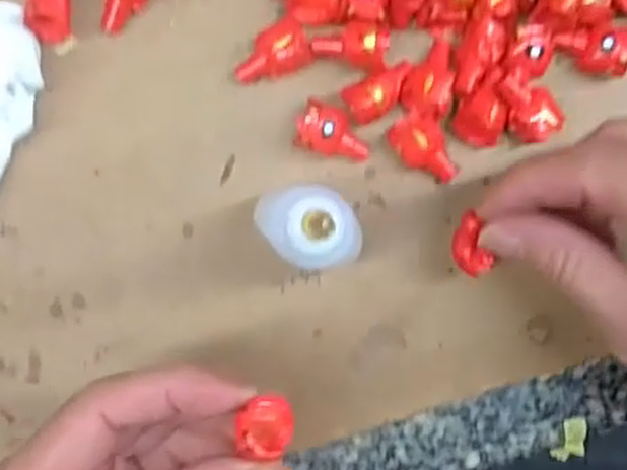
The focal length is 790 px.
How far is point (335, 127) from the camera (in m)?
0.26
